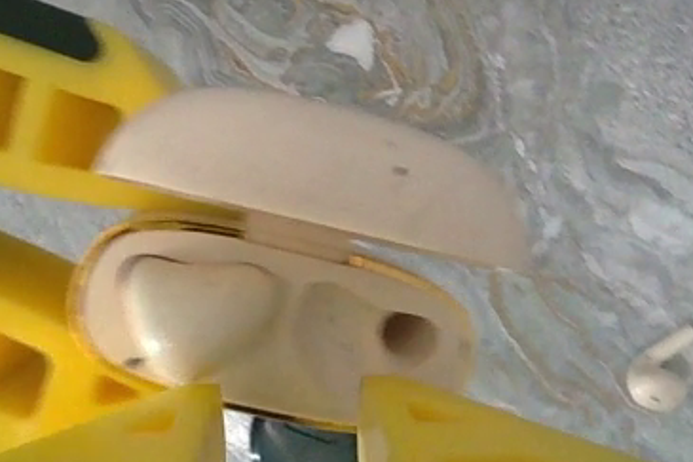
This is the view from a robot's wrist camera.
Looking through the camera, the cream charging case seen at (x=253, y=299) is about 93 mm away.
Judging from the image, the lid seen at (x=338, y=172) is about 47 mm long.
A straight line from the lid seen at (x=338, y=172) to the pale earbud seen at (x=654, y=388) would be 215 mm long.
